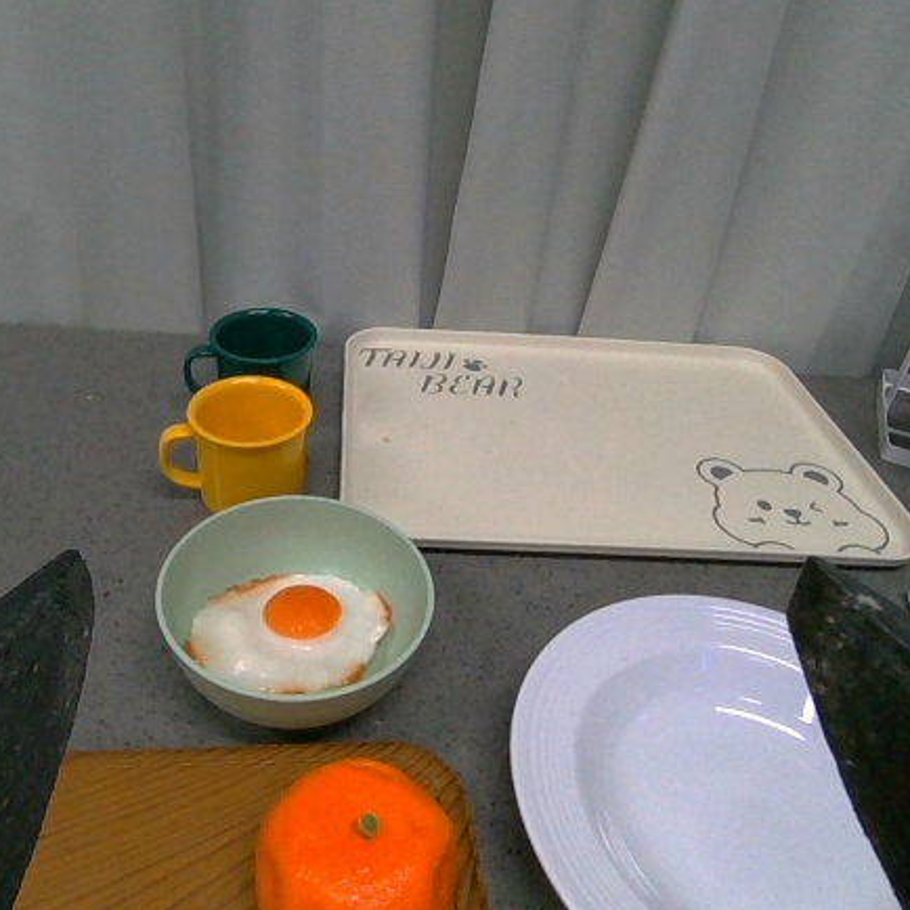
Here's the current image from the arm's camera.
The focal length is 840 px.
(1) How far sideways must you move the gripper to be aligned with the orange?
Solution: 11 millimetres left
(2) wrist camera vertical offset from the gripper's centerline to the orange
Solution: 199 millimetres down
